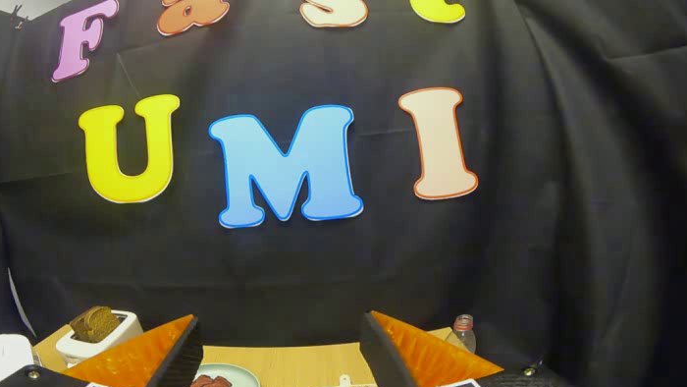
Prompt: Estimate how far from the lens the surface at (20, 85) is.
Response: 21.6 inches

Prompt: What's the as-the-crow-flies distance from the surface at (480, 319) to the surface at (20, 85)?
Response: 64.8 inches

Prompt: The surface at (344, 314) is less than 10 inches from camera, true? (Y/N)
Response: N

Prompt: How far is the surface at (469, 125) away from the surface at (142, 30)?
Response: 38.6 inches

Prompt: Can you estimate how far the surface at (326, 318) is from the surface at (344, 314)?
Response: 1.9 inches

